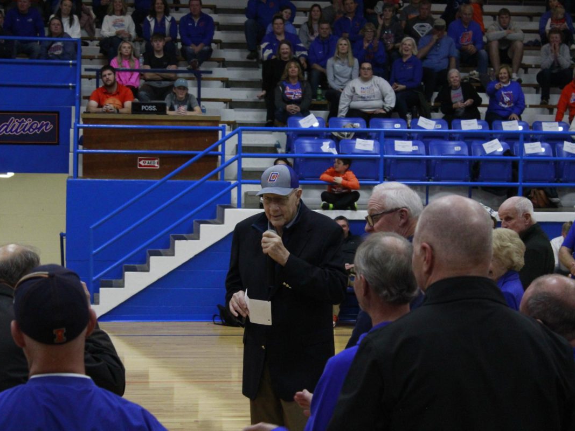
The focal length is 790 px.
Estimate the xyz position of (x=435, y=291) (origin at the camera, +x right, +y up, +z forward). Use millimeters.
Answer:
(353, -182, 1886)

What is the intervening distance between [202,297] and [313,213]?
6061 millimetres

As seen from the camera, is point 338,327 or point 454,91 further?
point 454,91

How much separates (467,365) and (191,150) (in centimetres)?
889

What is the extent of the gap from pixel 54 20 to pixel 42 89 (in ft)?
4.02

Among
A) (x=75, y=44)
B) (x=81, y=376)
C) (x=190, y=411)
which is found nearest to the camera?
(x=81, y=376)

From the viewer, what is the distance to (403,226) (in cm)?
310

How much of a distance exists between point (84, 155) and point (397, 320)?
8.88m

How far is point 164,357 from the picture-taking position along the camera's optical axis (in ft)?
24.2

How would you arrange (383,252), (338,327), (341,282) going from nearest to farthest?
(383,252)
(341,282)
(338,327)

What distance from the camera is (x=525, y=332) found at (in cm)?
185

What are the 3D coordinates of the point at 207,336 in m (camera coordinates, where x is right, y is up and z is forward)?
(-0.86, -1.30, 8.51)

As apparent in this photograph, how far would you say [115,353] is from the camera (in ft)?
8.80

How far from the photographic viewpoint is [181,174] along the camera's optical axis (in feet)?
34.0

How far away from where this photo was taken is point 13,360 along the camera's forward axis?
237 centimetres

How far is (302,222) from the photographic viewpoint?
3.60 metres

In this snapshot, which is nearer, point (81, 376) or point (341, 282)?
point (81, 376)

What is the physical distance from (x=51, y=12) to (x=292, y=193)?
34.6 feet

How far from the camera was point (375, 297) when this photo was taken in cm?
220

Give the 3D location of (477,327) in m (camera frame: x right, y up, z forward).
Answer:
(0.44, -0.26, 1.83)

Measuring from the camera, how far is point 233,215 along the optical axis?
9473 mm

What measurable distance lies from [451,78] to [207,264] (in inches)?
186

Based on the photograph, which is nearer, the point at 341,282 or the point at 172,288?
the point at 341,282
